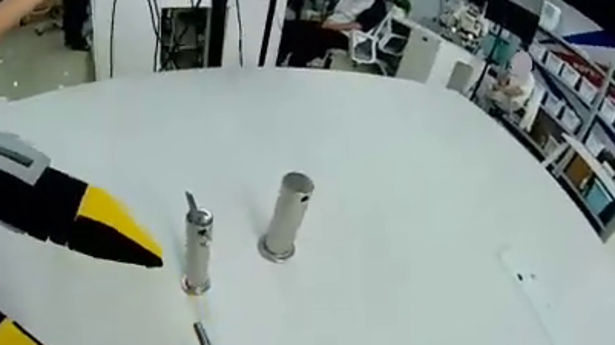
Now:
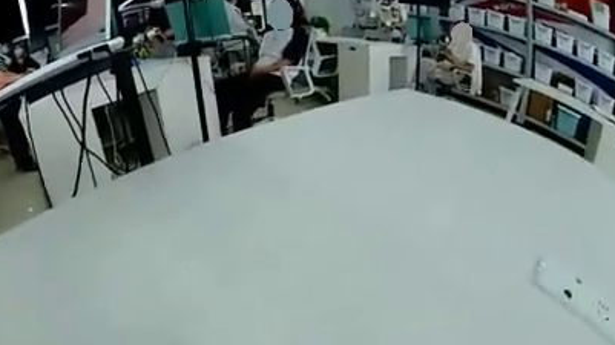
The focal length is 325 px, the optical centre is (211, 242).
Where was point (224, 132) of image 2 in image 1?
[279, 66]
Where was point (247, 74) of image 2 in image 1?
[318, 24]
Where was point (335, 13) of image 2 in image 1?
[420, 0]
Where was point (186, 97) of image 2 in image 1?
[255, 24]
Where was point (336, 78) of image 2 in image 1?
[399, 59]
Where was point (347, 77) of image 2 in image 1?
[410, 61]
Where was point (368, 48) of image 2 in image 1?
[440, 44]
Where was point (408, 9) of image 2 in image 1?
[491, 27]
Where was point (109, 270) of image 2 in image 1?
[193, 128]
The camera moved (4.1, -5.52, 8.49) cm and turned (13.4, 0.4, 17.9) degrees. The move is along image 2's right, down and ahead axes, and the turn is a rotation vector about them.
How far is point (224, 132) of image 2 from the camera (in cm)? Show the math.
Match in image 1: (279, 66)
Lens distortion: too large to triangulate
Depth by eye ≈ 211.6 cm
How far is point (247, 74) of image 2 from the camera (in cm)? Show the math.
Match in image 1: (318, 24)
Lens distortion: too large to triangulate
Depth by eye ≈ 197.9 cm
